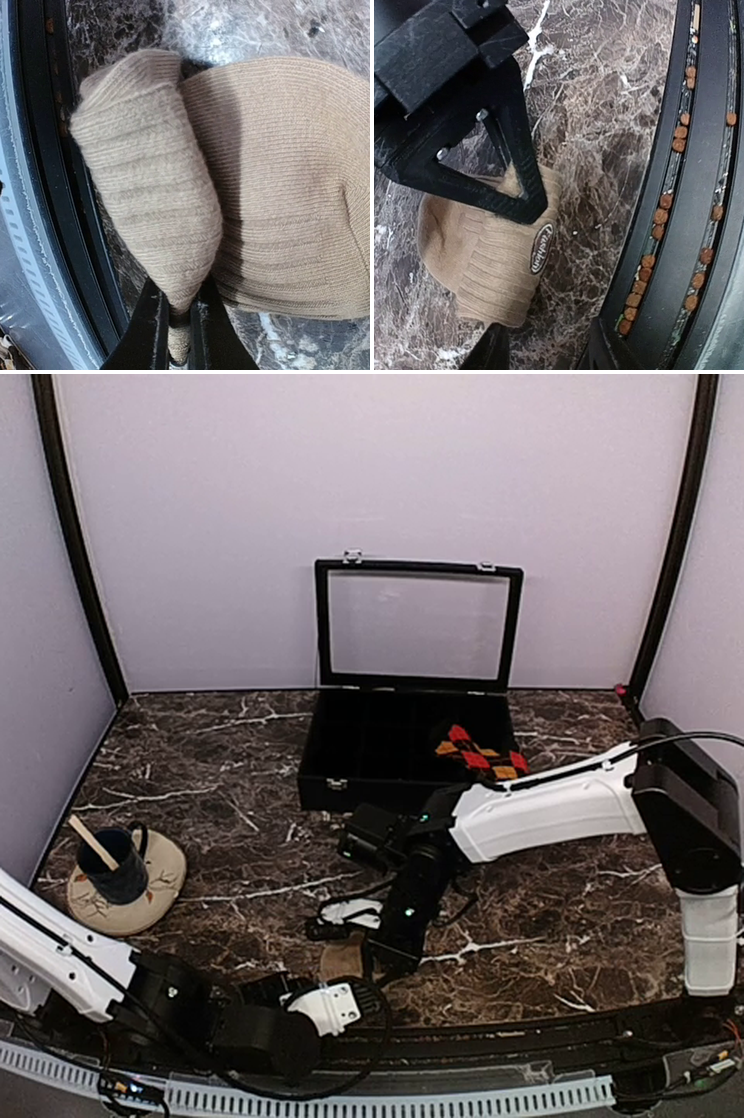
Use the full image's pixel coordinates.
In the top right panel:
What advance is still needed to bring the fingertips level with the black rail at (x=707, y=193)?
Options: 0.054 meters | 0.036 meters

0.054 meters

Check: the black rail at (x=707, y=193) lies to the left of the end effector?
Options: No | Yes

No

